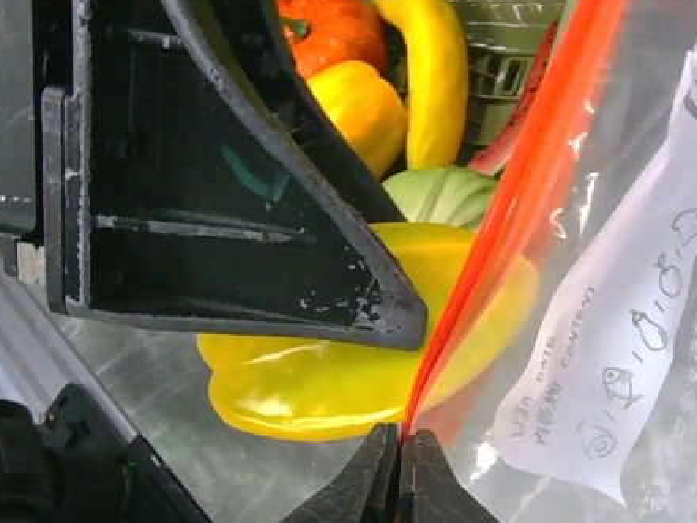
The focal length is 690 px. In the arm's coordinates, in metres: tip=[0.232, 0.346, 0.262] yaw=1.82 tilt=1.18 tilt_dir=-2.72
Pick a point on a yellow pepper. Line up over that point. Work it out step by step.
Yellow pepper: at (360, 100)
Where the gripper would land: (602, 506)
Error right in the picture ~ -0.105 m
Error up in the picture ~ 0.224 m
Picture right, in the arm's axes = (cos(yaw), sin(yaw)) = (cos(1.82), sin(1.82)) = (-0.247, 0.969)
Picture up, in the arm's axes = (-sin(yaw), cos(yaw)) = (-0.969, -0.247)
Move = error right * picture right + error up * picture up = -0.105 * (-0.247, 0.969) + 0.224 * (-0.969, -0.247) = (-0.191, -0.157) m
New position = tip + move = (0.232, 0.346) + (-0.191, -0.157) = (0.041, 0.189) m
Length of the move = sqrt((-0.191)**2 + (-0.157)**2) = 0.247 m
Lined up before the move (within 0.02 m)? 0.247 >= 0.02, so no
